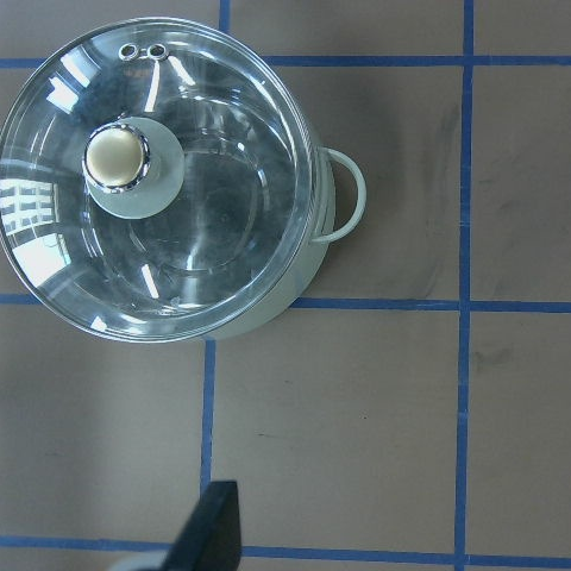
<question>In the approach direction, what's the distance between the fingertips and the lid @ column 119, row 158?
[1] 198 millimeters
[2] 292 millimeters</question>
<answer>1</answer>
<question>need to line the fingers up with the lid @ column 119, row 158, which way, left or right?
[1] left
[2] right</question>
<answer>1</answer>
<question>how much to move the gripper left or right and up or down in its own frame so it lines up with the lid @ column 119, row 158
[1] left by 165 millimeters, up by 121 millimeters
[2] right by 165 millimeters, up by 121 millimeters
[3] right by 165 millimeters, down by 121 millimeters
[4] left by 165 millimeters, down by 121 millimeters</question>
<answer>1</answer>
